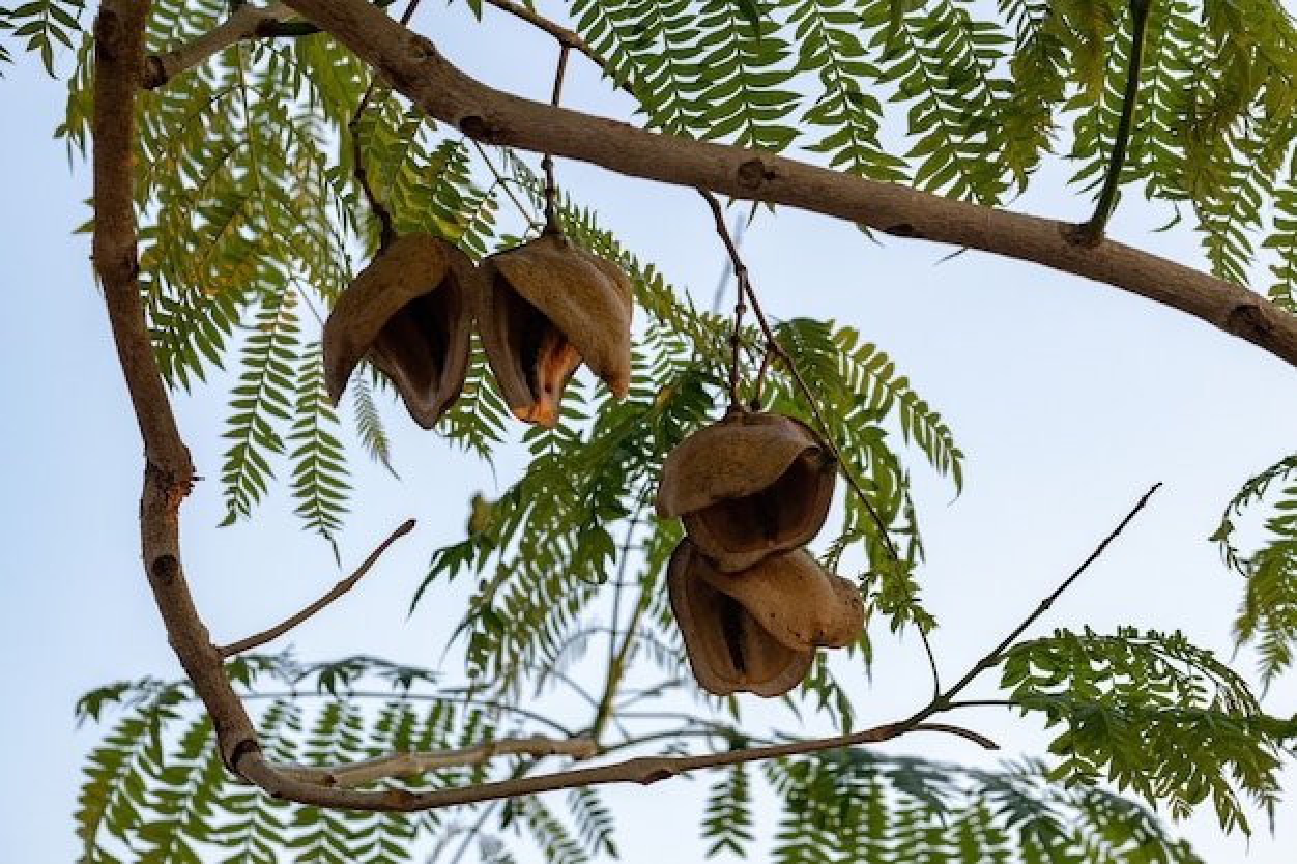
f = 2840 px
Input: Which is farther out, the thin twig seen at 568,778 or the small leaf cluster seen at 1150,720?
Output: Comparing how far the thin twig seen at 568,778 and the small leaf cluster seen at 1150,720 are from the camera, the farther is the small leaf cluster.
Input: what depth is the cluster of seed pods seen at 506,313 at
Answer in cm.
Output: The cluster of seed pods seen at 506,313 appears at a camera distance of 86cm.
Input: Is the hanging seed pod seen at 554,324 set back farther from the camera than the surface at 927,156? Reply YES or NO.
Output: NO
